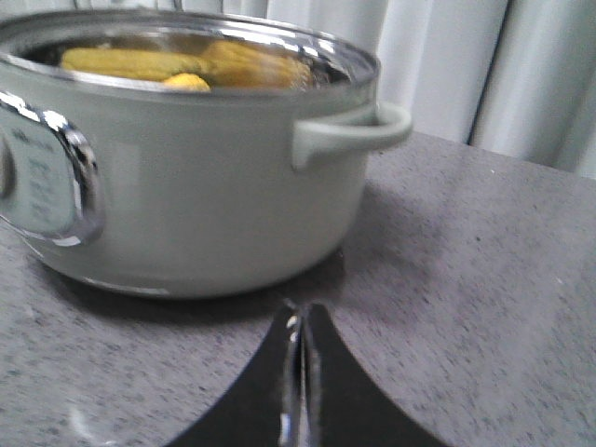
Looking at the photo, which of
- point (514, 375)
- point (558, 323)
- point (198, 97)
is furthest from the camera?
point (558, 323)

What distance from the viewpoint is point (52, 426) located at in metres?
0.198

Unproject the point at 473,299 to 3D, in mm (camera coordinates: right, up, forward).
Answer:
(115, -57, 307)

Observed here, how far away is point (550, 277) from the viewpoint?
0.339 metres

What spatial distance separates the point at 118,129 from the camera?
8.00 inches

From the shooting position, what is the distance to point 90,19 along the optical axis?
1.148 feet

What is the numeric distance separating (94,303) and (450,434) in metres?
0.203

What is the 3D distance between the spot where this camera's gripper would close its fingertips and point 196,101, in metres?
0.124

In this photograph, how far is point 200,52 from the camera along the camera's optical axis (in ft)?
1.308

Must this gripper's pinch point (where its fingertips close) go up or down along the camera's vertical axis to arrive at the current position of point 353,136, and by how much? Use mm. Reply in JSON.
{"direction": "up", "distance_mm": 68}

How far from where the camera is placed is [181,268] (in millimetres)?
238

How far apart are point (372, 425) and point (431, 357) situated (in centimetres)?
20.5

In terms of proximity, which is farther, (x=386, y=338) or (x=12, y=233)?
(x=12, y=233)

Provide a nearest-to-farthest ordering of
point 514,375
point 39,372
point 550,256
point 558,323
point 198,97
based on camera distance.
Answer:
point 198,97 < point 39,372 < point 514,375 < point 558,323 < point 550,256

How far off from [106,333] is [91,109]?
12.0cm

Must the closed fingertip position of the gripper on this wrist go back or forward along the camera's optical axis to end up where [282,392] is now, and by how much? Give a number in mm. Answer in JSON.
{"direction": "back", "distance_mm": 41}

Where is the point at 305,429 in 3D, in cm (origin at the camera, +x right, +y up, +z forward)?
(0.1, -4.9, 10.4)

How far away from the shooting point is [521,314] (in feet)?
0.979

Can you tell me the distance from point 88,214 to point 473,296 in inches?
9.53

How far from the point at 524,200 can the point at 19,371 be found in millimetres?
435

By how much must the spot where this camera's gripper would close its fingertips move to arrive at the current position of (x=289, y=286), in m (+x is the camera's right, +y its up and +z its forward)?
(-0.009, -0.016, 0.180)

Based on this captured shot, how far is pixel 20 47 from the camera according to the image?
0.891ft

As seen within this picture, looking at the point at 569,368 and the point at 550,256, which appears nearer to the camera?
the point at 569,368

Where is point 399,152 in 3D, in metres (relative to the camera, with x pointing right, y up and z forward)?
(0.113, 0.071, 0.529)

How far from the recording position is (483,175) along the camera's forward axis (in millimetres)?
496

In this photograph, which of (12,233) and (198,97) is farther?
(12,233)

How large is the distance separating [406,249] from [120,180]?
0.220m
